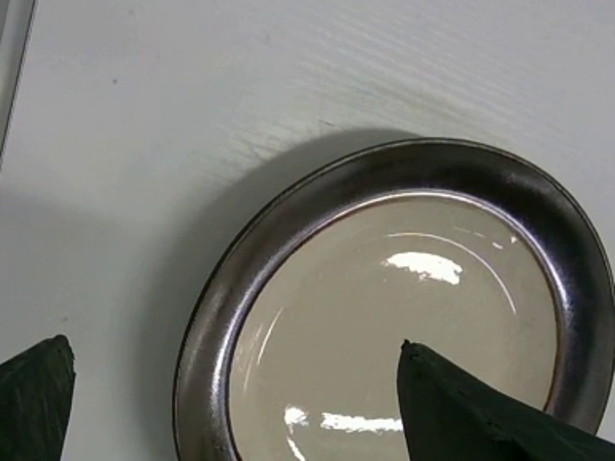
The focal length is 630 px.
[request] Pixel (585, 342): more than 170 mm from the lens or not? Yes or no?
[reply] Yes.
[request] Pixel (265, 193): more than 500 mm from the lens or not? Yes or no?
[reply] No.
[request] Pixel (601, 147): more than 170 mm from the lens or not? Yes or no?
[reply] Yes.
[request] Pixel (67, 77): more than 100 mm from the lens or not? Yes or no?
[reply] Yes.
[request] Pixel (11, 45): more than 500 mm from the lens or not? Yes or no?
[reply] No.
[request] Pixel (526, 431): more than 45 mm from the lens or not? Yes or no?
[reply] Yes.
